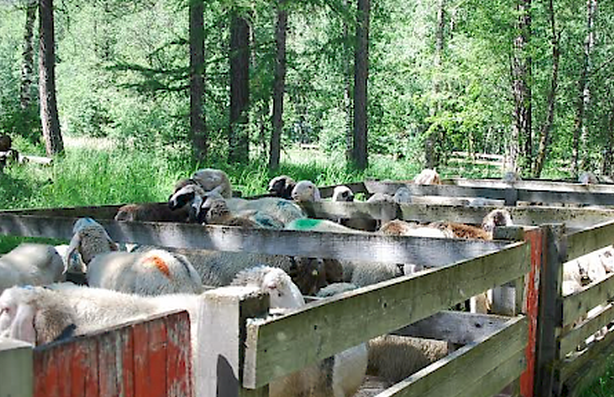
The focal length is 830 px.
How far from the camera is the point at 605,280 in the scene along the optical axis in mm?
7039

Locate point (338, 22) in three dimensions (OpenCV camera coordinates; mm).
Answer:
(892, -4920, 23299)

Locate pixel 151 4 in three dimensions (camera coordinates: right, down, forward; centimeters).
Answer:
(-422, -524, 2269)

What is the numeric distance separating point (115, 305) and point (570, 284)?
5432 millimetres

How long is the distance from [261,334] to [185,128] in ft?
78.1

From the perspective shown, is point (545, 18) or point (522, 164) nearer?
point (522, 164)

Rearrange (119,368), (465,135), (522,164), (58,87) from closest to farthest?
(119,368), (522,164), (465,135), (58,87)

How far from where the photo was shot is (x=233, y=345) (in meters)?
2.65

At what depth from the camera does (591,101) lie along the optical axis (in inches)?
1517

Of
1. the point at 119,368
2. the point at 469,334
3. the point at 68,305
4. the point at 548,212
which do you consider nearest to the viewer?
the point at 119,368

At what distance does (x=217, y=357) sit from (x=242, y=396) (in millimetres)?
149

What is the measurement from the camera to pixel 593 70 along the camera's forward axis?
35.2m

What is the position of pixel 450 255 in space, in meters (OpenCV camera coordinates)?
(0.91, 0.36, 5.21)

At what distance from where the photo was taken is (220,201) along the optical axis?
8309 mm

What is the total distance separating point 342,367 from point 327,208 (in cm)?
449

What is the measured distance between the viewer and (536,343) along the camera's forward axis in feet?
19.6

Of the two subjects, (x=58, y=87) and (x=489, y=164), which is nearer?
(x=489, y=164)

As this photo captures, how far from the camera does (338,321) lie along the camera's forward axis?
3229mm

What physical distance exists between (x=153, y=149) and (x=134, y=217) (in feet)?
48.7

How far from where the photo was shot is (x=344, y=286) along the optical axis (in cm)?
599

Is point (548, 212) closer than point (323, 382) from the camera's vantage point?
No

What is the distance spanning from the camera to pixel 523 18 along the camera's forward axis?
76.5 feet

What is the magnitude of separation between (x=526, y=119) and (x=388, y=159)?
12814 mm
